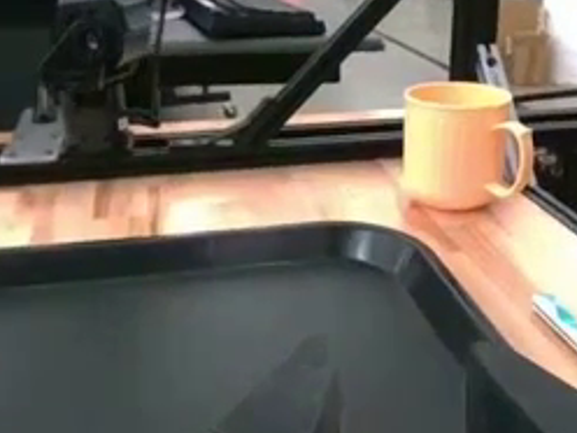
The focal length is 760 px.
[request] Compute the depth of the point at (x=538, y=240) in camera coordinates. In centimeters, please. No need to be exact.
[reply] 56 cm
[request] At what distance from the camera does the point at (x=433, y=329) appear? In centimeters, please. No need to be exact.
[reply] 44 cm
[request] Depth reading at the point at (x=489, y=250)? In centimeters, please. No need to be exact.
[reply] 55 cm
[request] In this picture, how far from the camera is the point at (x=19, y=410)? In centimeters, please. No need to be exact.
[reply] 37 cm
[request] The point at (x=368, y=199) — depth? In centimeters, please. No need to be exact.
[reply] 66 cm
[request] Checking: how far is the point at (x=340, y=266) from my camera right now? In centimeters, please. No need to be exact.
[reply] 52 cm
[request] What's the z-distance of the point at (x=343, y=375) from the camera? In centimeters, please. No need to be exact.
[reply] 40 cm
